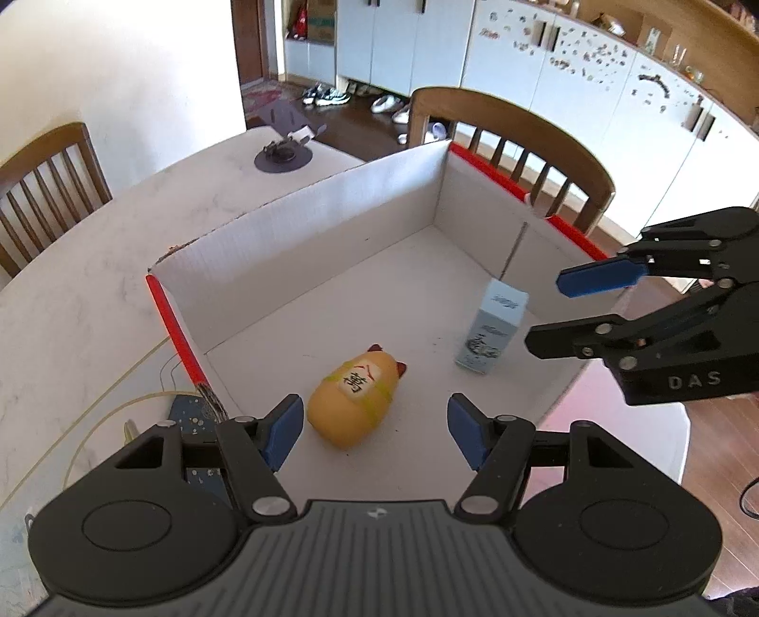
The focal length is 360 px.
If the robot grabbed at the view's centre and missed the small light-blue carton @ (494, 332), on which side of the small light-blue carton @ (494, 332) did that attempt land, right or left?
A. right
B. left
B.

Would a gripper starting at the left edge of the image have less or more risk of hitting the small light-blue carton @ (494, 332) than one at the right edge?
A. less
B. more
A.

